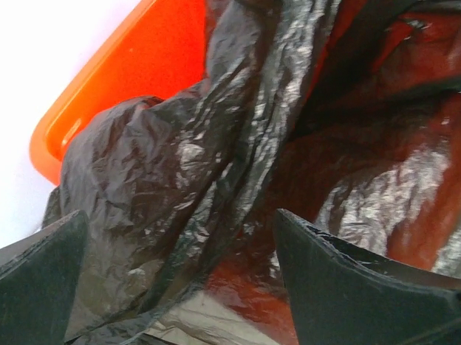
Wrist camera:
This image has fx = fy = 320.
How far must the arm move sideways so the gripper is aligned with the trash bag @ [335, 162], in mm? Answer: Should be 93 mm right.
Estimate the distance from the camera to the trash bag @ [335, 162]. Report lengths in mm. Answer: Roughly 191 mm.
